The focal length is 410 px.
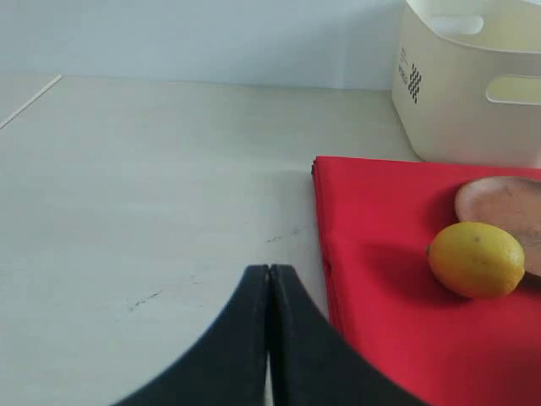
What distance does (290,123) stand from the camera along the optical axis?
0.57 m

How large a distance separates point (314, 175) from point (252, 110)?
0.19 m

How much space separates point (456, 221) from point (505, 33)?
36.0cm

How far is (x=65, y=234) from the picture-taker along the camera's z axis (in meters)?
0.39

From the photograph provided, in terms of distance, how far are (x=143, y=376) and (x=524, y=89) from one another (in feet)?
1.71

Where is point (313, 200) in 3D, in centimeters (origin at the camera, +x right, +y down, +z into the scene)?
(4.6, 1.7, 43.6)

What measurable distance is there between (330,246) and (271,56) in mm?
391

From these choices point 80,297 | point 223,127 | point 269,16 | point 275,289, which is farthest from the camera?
point 269,16

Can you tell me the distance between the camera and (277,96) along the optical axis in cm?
64.4

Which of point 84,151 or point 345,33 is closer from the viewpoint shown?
point 84,151

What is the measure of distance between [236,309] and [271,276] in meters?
0.02

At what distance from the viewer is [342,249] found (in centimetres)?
34.3

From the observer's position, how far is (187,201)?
1.409 feet

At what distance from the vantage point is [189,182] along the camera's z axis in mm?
458

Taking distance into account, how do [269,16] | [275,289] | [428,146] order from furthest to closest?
1. [269,16]
2. [428,146]
3. [275,289]

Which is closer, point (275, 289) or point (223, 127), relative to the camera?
point (275, 289)

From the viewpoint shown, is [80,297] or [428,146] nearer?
[80,297]

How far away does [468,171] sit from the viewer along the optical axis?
0.44 m

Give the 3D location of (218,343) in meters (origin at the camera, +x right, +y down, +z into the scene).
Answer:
(-0.009, 0.029, 0.076)

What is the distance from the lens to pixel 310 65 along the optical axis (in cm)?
65.1

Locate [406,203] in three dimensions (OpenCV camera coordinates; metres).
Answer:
(0.131, 0.018, 0.400)

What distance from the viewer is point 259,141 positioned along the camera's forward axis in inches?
20.95

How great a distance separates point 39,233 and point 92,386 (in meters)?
0.17
